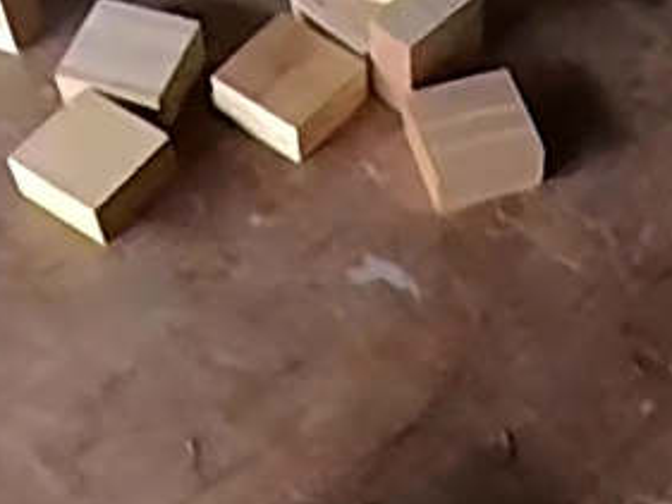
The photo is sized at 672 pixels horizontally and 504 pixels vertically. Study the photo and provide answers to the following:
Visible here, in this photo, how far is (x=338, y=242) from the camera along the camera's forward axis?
73.0cm

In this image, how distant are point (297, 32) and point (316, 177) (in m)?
0.084

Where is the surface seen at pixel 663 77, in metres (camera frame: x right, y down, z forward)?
(0.185, -0.099, 0.776)

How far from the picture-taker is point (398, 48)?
28.92 inches

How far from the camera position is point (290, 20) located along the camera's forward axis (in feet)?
2.555

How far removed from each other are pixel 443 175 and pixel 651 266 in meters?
0.119

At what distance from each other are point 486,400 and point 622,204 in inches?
5.40

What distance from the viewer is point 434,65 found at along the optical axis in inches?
29.46

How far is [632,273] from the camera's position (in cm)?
71.3

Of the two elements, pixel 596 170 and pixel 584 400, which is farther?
pixel 596 170

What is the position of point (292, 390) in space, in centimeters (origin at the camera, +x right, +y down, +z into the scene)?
(-2.1, 6.8, 68.4)

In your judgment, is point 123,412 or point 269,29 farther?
point 269,29

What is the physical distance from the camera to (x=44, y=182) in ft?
2.422

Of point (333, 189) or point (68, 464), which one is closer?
point (68, 464)

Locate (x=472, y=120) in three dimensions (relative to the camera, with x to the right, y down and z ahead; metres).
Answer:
(0.072, -0.069, 0.733)

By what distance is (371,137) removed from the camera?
770 mm

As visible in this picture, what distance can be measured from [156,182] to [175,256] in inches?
1.64

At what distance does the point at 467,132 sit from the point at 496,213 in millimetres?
45

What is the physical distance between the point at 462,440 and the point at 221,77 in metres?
0.241

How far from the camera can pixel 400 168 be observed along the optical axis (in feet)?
2.475

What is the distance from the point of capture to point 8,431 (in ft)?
2.237
